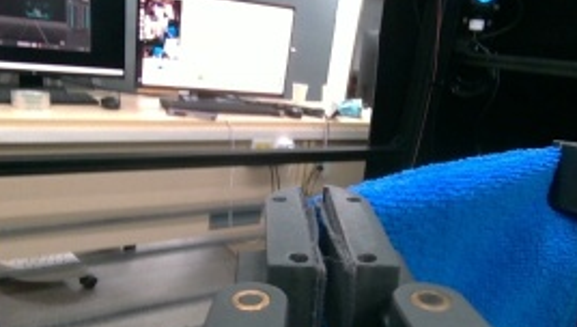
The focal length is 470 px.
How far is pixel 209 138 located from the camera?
4.955 feet

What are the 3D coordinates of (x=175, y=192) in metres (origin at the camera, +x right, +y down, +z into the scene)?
(-0.374, 0.097, 1.524)

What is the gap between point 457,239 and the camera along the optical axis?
5.61 inches

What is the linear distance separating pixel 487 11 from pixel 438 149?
1.461 ft

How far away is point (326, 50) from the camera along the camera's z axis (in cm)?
523.5

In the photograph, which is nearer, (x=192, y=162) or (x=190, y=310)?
(x=192, y=162)

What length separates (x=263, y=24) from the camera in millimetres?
1872

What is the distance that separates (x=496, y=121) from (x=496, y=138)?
2.12 inches

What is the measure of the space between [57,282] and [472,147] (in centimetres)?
161.0

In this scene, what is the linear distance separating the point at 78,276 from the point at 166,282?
344 mm

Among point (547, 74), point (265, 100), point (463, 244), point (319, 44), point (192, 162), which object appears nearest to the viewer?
point (463, 244)

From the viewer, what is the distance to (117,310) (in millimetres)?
1635

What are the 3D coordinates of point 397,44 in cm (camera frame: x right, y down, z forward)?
(33.3, -36.6, 149.4)

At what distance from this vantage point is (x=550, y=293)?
17.2 centimetres

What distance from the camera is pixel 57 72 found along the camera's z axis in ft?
5.159

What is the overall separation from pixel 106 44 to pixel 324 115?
848 mm

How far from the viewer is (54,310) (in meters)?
1.581

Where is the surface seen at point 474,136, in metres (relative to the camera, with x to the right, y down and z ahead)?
(0.609, -0.085, 1.575)

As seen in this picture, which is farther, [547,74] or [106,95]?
[106,95]

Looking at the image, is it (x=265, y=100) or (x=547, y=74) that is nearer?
(x=547, y=74)

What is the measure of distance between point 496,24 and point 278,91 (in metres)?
0.846

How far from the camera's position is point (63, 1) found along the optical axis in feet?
5.031

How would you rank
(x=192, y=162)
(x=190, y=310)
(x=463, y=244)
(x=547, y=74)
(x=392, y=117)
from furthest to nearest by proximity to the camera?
1. (x=190, y=310)
2. (x=392, y=117)
3. (x=547, y=74)
4. (x=192, y=162)
5. (x=463, y=244)
